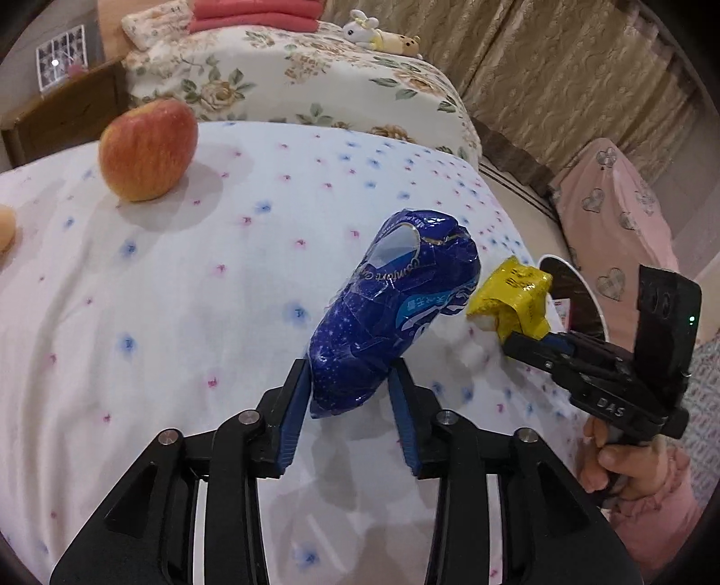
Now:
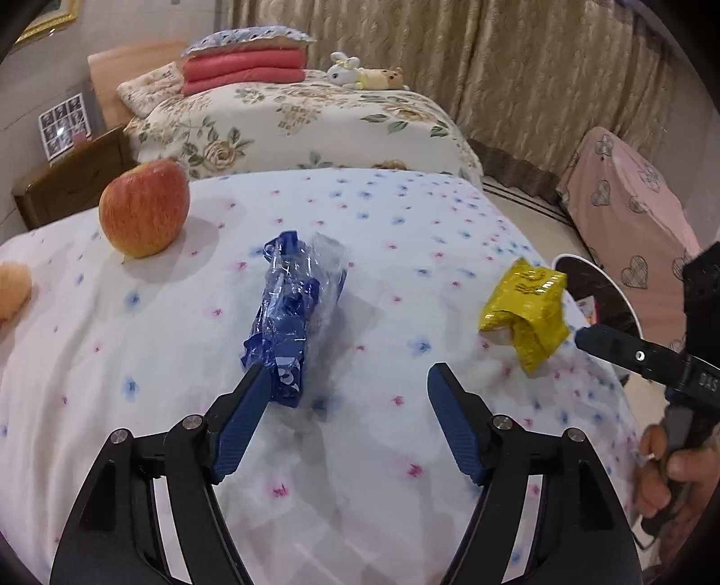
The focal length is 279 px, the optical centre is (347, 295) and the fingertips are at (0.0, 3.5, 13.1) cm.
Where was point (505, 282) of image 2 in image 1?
[496, 274]
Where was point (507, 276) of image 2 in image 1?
[499, 269]
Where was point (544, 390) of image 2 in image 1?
[517, 380]
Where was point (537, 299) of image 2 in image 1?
[524, 293]
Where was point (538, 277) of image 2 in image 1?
[526, 275]
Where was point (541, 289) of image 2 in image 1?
[528, 285]
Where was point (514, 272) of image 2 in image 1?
[506, 267]
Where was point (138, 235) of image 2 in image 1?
[140, 179]
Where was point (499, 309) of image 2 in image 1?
[489, 297]
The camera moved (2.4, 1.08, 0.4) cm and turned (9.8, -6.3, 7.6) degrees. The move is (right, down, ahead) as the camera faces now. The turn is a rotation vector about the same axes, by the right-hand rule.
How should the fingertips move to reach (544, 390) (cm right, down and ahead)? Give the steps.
Match in image 1: (517, 380)
Lens distortion: too large to triangulate
Depth by eye ~ 15.5 cm
Right of the camera ~ 14.3 cm
Down from the camera ~ 6.8 cm
Offset = (right, down, depth) - fingertips = (14.3, 6.8, 15.5) - (0.0, 3.5, 13.1) = (14.3, 3.3, 2.4) cm
Between the fingers? no
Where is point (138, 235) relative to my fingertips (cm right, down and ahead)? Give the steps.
Match in image 1: (140, 179)
Lens distortion: noticeable, but triangulation still works here
Without the rotation = (140, 179) rotated by (-9.8, 6.3, -7.6) degrees = (183, 260)
Parallax in x = 183 - 138 = 45 px
Pixels from centre = 183 - 347 = -164 px
Depth = (focal length * move right - pixels from centre * move ahead) / parallax = (279 * 2.4 - (-164) * 0.4) / 45 = (669.6 - (-65.6)) / 45 = 735.2 / 45 = 16.3 cm
Right of the camera ~ -15.7 cm
Down from the camera ~ -4.6 cm
Offset = (right, down, depth) - fingertips = (-15.7, -4.6, 16.3) - (0.0, 3.5, 13.1) = (-15.7, -8.1, 3.2) cm
Between the fingers? no
